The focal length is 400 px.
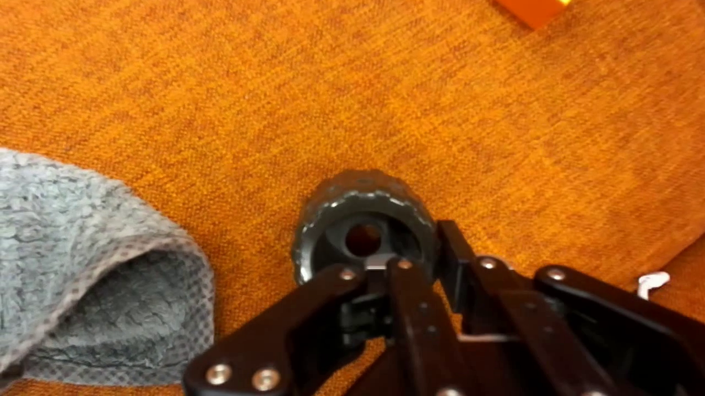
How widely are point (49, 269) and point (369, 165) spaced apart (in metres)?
0.129

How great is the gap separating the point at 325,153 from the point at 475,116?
0.236 feet

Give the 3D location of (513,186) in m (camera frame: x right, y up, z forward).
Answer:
(0.076, 0.007, 0.192)

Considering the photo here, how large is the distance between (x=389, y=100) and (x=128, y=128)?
11.7cm

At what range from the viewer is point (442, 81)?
0.612 feet

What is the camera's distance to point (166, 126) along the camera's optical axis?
180mm

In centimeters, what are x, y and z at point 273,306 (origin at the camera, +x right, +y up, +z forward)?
(-2.1, -2.8, 10.5)

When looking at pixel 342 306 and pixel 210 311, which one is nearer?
pixel 342 306

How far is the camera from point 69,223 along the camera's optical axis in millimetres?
151

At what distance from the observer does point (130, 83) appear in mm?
178

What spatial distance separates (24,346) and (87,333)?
0.037 meters

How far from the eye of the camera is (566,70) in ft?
0.627

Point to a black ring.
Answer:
(361, 189)

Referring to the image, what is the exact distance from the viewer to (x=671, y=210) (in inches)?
7.87

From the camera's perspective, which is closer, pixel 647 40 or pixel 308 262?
pixel 308 262

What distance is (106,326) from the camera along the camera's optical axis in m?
0.162

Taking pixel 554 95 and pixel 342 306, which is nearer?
pixel 342 306

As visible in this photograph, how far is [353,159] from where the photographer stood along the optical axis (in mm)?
185
